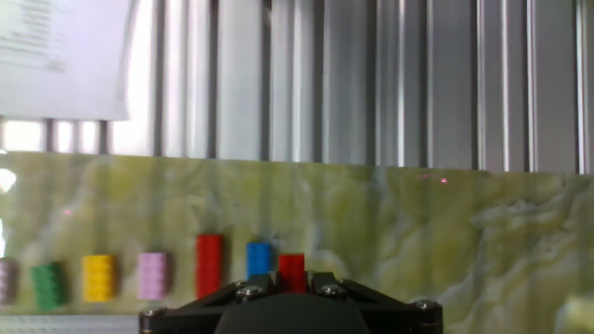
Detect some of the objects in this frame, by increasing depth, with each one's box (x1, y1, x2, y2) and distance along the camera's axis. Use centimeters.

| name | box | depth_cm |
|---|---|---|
| yellow toy brick | [83, 255, 115, 302] | 29.0 |
| green toy brick | [32, 263, 65, 311] | 29.0 |
| pink toy brick | [137, 253, 167, 300] | 29.1 |
| blue toy brick | [246, 243, 271, 278] | 29.3 |
| pink toy brick | [0, 261, 15, 304] | 29.5 |
| white paper sheet | [0, 0, 131, 121] | 30.5 |

